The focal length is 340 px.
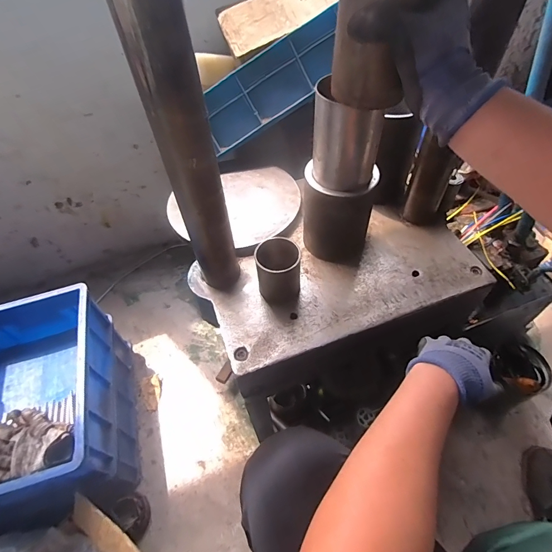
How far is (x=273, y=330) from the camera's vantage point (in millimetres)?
538

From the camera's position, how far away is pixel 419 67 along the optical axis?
1.019 ft

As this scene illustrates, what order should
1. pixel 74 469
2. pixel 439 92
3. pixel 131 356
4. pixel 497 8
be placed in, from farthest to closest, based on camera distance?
pixel 131 356 > pixel 74 469 > pixel 497 8 > pixel 439 92

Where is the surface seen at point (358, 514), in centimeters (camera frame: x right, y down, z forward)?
(7.2, 20.7, 30.3)

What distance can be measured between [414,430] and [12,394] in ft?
2.869

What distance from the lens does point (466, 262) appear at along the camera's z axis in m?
0.598

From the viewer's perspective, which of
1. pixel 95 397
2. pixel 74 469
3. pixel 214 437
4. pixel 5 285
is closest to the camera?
pixel 74 469

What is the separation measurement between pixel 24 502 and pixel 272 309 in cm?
62.0

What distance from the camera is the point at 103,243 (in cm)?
116.4

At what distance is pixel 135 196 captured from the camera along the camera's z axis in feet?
3.577

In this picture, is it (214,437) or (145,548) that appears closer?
(145,548)

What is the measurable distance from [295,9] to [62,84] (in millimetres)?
601

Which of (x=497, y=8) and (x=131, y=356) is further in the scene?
(x=131, y=356)

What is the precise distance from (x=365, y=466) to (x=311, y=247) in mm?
369

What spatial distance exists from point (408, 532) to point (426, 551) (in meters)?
0.027

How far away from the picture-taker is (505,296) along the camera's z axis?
739 mm

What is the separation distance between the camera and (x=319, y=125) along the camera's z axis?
45.0 cm

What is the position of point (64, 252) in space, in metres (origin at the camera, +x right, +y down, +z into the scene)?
(-0.686, -0.078, 1.126)

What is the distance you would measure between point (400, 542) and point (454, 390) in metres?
0.171

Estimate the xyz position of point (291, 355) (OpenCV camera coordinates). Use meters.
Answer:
(0.024, 0.117, 0.512)

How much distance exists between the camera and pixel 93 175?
101.5 cm

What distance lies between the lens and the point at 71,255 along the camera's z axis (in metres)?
1.140

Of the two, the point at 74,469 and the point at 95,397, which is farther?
the point at 95,397
